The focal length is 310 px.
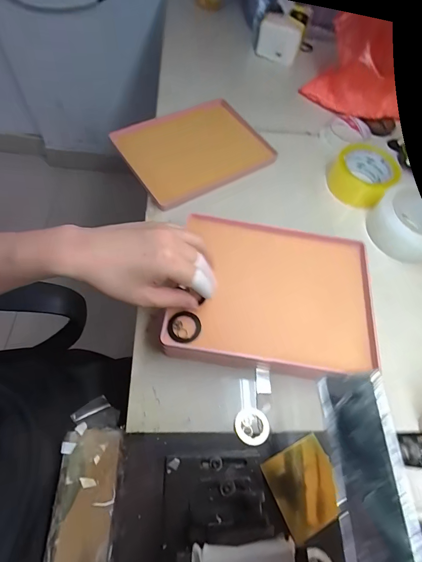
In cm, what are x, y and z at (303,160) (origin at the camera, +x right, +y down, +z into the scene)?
(17.3, -22.5, 56.9)

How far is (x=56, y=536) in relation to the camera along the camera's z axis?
11.21 inches

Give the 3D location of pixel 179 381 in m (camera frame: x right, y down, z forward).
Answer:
(-0.037, 0.121, 0.367)

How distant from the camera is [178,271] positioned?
280 mm

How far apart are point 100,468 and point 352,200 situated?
1.804 ft

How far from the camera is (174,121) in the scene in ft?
2.010

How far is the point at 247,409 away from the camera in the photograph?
1.161 feet

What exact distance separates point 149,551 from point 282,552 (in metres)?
0.130

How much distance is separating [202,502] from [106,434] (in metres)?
0.119

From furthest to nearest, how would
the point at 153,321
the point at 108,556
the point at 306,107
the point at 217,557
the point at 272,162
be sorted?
the point at 306,107 > the point at 272,162 > the point at 153,321 > the point at 108,556 > the point at 217,557

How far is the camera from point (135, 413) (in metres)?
0.344

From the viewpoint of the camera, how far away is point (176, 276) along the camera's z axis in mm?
282

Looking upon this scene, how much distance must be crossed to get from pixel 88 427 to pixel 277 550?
21.5 centimetres

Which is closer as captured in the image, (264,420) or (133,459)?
(133,459)

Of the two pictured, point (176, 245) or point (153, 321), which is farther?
point (153, 321)

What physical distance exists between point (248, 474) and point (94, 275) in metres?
0.254

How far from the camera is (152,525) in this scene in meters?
0.294

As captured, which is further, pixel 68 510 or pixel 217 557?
pixel 68 510

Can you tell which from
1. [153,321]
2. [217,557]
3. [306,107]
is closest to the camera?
[217,557]

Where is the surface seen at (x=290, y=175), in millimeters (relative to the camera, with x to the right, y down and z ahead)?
(145, -193, 558)

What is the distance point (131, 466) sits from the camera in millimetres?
315

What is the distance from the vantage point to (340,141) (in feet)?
1.917

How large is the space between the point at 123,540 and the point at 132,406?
0.119 metres
